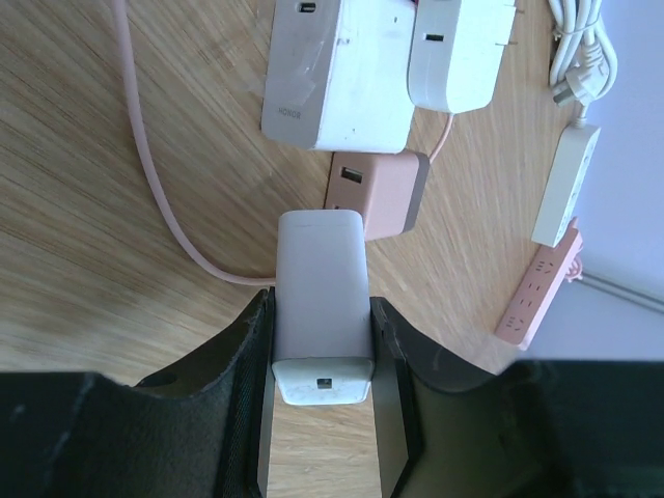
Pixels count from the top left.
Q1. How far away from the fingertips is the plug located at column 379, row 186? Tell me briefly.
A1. The distance separating the plug located at column 379, row 186 from the fingertips is 5.6 cm.

